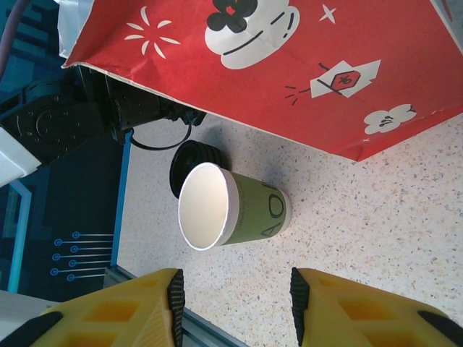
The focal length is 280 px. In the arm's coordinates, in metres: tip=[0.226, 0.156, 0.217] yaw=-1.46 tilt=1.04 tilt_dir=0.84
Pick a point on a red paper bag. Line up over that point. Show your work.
Red paper bag: pixel (181, 65)
Spot straight below the gripper: (430, 258)
Gap right in the picture ≈ -0.031 m
Gap up in the picture ≈ 0.095 m
Picture right, in the arm's axes = (cos(yaw), sin(yaw)) = (cos(-1.46), sin(-1.46)) = (0.111, -0.994)
Picture up, in the arm's axes = (-sin(yaw), cos(yaw)) = (0.994, 0.111)
Move = gap right × picture right + gap up × picture up = -0.031 × (0.111, -0.994) + 0.095 × (0.994, 0.111) = (0.091, 0.041) m
Goal = tip + move = (0.226, 0.156) + (0.091, 0.041) = (0.317, 0.197) m
Distance to move = √(0.091² + 0.041²) = 0.100 m
Already lined up (within 0.02 m)? 0.100 ≥ 0.02, so no
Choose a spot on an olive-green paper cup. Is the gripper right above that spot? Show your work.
Olive-green paper cup: pixel (255, 214)
Spot straight below the gripper: (430, 258)
Gap right in the picture ≈ -0.125 m
Gap up in the picture ≈ 0.042 m
Picture right, in the arm's axes = (cos(yaw), sin(yaw)) = (cos(-1.46), sin(-1.46)) = (0.111, -0.994)
Picture up, in the arm's axes = (-sin(yaw), cos(yaw)) = (0.994, 0.111)
Move = gap right × picture right + gap up × picture up = -0.125 × (0.111, -0.994) + 0.042 × (0.994, 0.111) = (0.028, 0.129) m
Goal = tip + move = (0.226, 0.156) + (0.028, 0.129) = (0.254, 0.285) m
Distance to move = √(0.028² + 0.129²) = 0.132 m
Lined up (within 0.02 m)? 0.132 ≥ 0.02, so no
